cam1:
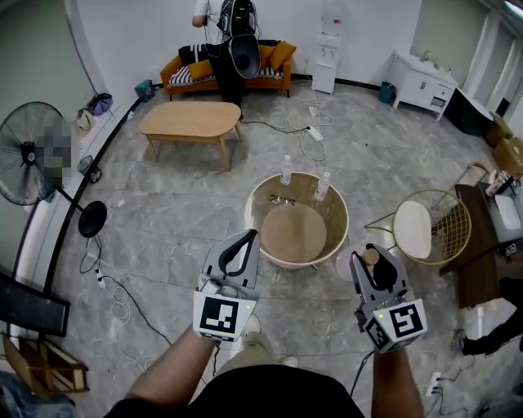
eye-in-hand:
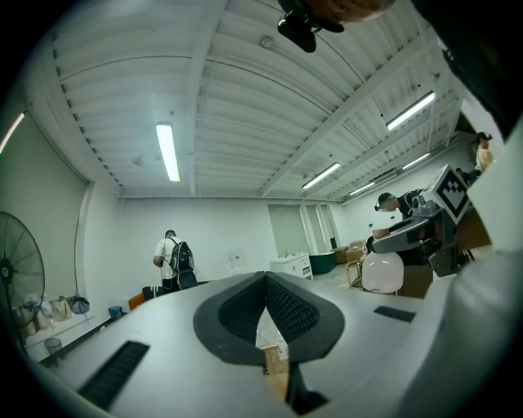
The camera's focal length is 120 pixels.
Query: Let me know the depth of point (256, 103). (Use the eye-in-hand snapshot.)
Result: Somewhere near 1.4m.
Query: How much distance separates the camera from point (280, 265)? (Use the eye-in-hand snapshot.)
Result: It's 3.1m away.
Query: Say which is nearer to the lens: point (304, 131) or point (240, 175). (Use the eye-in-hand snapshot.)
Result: Looks like point (304, 131).
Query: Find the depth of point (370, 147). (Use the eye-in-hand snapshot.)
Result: Estimated at 2.5m.
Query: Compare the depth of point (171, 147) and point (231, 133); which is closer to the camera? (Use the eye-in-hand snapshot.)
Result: It looks like point (171, 147) is nearer.
